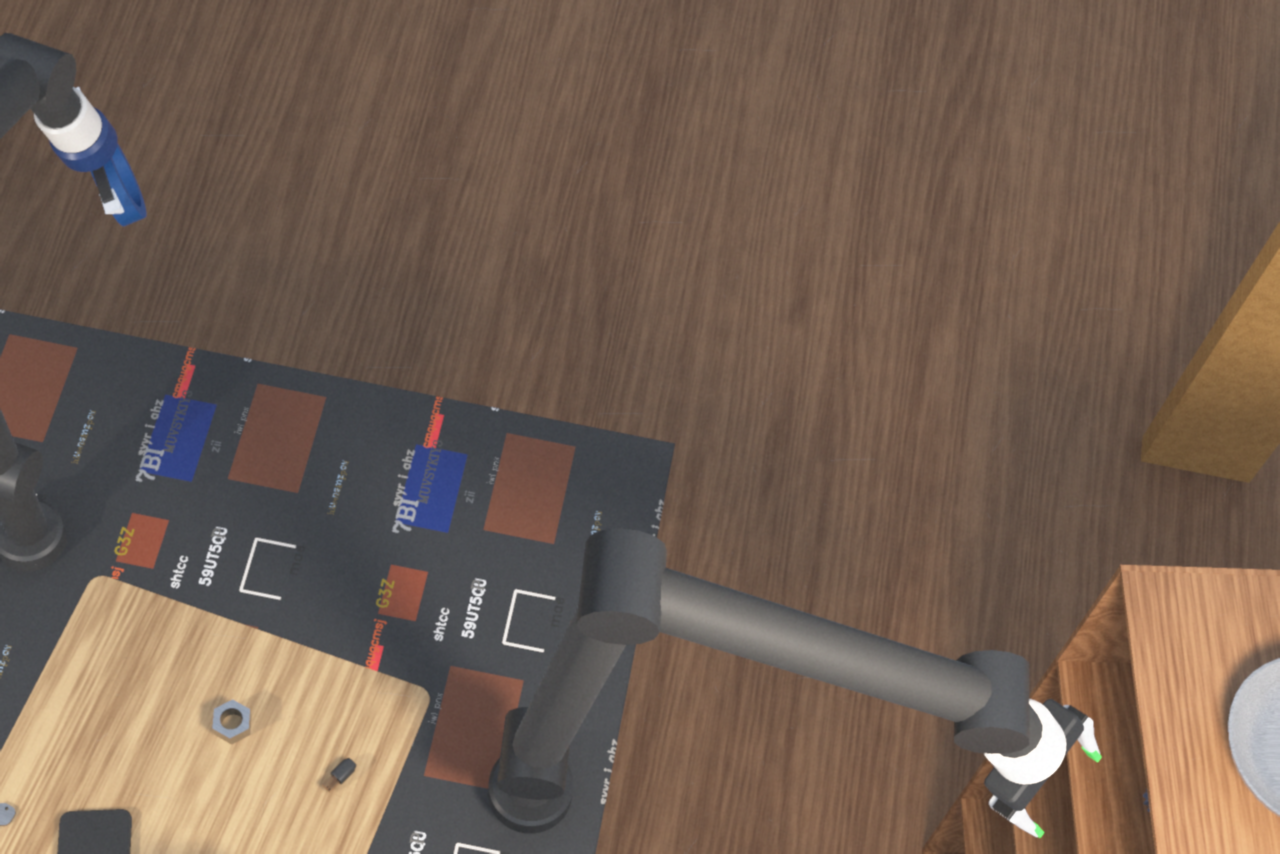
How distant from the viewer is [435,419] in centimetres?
240.4

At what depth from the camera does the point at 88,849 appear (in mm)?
2117

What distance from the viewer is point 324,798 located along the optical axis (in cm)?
217.2

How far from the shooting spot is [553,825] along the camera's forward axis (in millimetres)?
2170

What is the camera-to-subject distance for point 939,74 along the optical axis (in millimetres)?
3759

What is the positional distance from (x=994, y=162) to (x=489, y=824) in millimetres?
1926

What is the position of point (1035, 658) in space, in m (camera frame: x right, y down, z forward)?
(0.626, 0.367, 3.210)

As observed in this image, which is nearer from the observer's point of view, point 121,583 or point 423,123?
point 121,583

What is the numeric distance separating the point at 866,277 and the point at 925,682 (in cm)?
179.2

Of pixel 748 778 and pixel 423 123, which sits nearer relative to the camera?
pixel 748 778

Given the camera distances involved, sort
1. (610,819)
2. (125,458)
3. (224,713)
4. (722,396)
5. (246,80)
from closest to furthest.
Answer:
(224,713) → (125,458) → (610,819) → (722,396) → (246,80)

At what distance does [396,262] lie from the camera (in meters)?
3.463

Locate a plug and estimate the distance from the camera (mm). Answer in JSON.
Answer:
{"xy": [340, 774], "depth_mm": 2171}

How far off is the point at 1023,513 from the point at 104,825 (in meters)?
1.717

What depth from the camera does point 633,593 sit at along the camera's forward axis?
65.43 inches

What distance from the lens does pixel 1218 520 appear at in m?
3.357

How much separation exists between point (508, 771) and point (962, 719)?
477 mm

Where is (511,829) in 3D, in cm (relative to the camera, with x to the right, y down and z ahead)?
(-13.8, 43.1, 217.0)
